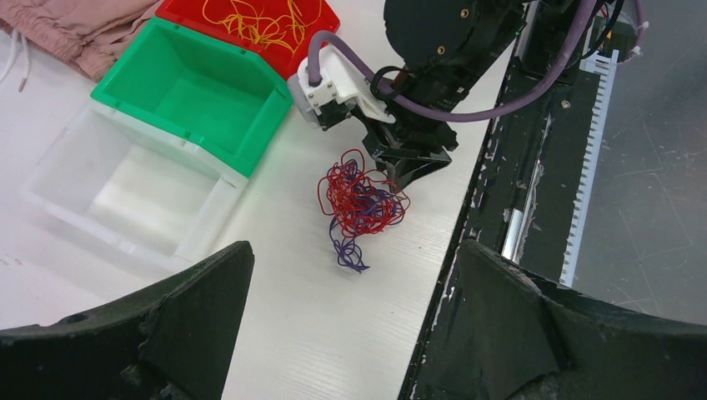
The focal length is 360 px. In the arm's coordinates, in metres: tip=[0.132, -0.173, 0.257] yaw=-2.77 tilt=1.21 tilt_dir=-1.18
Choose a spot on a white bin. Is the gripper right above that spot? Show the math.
White bin: pixel (123, 179)
Going straight down, the gripper lands at: (367, 292)
Offset right in the image: about -0.292 m
Offset up in the image: about 0.133 m
Image right, in the arm's axes = (cos(yaw), sin(yaw)) = (cos(-2.77), sin(-2.77)) = (-0.932, -0.363)
Image up, in the arm's axes = (-sin(yaw), cos(yaw)) = (0.363, -0.932)
Move = offset right * image right + offset up * image up = -0.292 * (-0.932, -0.363) + 0.133 * (0.363, -0.932) = (0.320, -0.018) m
Goal = tip + move = (0.132, -0.173) + (0.320, -0.018) = (0.452, -0.191) m
Distance to move = sqrt(0.320^2 + (-0.018)^2) = 0.321 m
Lined up (within 0.02 m)? 0.321 >= 0.02, so no
